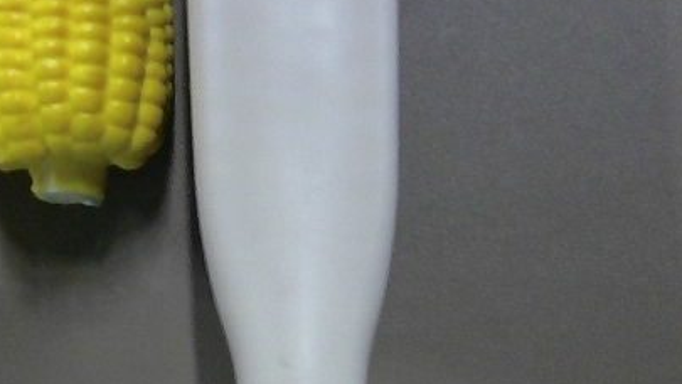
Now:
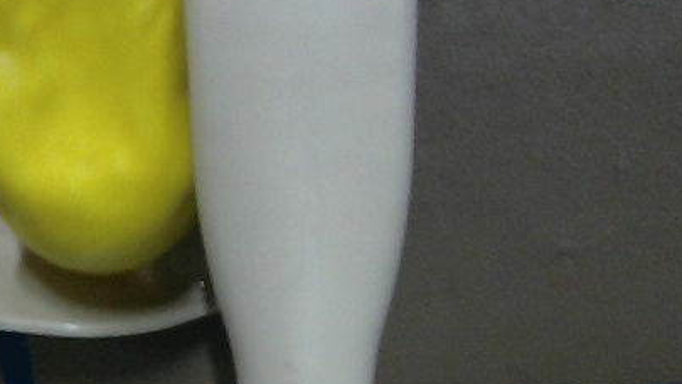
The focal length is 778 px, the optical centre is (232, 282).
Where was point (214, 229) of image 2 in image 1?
moved
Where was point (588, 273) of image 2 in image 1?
out of view
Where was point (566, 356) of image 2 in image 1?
out of view
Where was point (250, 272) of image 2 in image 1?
moved
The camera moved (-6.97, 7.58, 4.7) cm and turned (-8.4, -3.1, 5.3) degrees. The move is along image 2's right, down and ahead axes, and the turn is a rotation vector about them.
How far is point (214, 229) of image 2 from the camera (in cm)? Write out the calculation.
Match in image 1: it moved, so can't triangulate
Depth ~ 12.2 cm
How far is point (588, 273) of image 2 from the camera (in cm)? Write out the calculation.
Match in image 1: out of view, so can't triangulate
Depth ~ 18.7 cm
